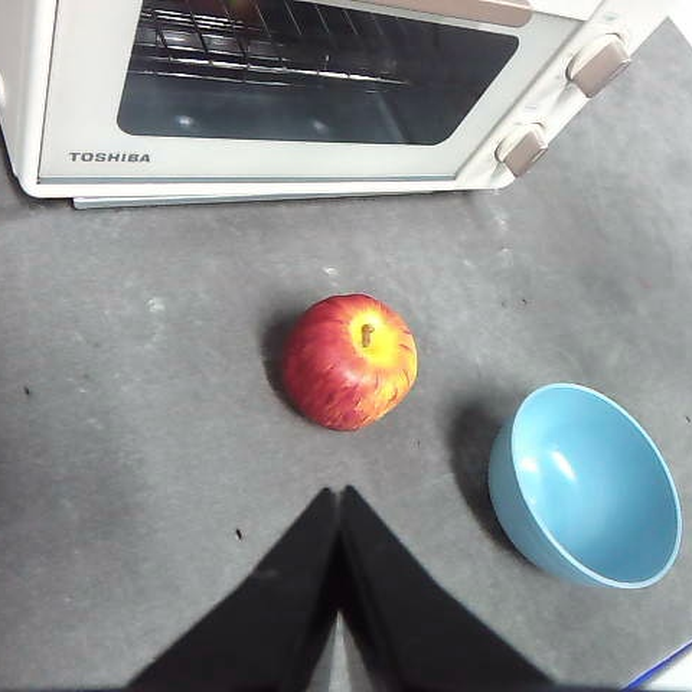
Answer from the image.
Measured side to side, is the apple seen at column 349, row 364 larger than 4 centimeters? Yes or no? yes
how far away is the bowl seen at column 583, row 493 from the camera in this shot 42.8 centimeters
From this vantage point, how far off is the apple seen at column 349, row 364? 34.3 centimeters
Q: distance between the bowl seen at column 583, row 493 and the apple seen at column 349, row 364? 19.6 centimeters
